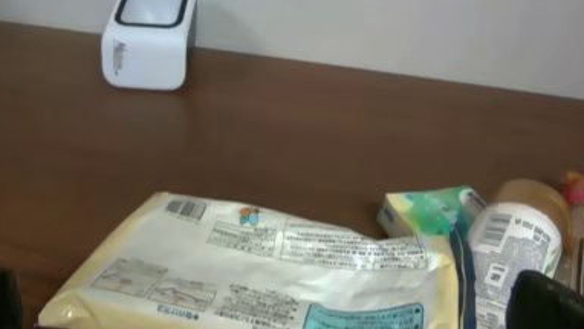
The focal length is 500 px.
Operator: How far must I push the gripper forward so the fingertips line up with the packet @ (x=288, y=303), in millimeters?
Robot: Only counting the approach direction, the packet @ (x=288, y=303) is forward of the fingertip plane by 122 millimeters.
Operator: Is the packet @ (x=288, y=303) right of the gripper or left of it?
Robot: Aligning the TCP with the packet @ (x=288, y=303) requires a shift to the right.
